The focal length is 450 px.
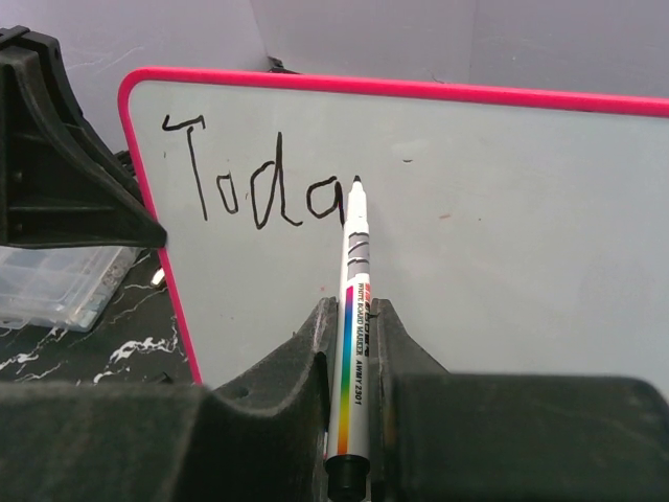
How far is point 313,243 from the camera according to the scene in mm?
254

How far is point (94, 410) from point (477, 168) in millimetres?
189

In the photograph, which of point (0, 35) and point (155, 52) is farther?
point (155, 52)

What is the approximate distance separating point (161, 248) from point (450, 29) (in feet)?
1.581

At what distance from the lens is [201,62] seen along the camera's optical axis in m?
0.754

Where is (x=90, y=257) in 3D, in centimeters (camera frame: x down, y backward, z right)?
(0.7, -50.7, -25.8)

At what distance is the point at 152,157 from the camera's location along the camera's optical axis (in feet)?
0.872

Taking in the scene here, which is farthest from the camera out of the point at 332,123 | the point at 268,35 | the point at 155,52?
the point at 268,35

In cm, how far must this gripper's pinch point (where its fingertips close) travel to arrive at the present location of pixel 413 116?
9.6

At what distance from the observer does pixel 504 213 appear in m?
0.203

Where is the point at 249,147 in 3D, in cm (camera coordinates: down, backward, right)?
(-5.3, -23.9, -4.3)

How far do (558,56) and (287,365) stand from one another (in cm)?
56.3

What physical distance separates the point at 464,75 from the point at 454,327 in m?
0.479

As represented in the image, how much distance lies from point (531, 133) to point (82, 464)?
190mm

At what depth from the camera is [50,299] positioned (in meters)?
0.474

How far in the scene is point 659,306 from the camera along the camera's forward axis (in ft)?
0.640

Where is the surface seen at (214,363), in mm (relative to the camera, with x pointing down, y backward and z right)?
(82, -341, -87)

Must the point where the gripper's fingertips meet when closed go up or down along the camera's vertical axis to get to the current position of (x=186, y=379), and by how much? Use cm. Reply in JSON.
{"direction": "down", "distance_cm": 10.0}

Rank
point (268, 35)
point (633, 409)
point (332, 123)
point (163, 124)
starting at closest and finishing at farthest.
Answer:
point (633, 409)
point (332, 123)
point (163, 124)
point (268, 35)

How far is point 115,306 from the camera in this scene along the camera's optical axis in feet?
1.662

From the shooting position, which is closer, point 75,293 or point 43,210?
point 43,210

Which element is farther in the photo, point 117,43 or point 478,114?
point 117,43

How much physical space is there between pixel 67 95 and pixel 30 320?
1.041 ft

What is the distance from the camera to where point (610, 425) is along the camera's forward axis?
0.030 meters

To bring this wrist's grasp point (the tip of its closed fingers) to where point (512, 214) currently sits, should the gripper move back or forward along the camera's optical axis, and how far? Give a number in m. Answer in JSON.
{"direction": "forward", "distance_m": 0.052}

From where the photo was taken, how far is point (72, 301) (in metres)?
0.471

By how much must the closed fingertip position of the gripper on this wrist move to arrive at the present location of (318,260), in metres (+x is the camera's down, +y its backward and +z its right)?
(-0.014, -0.110, -0.016)
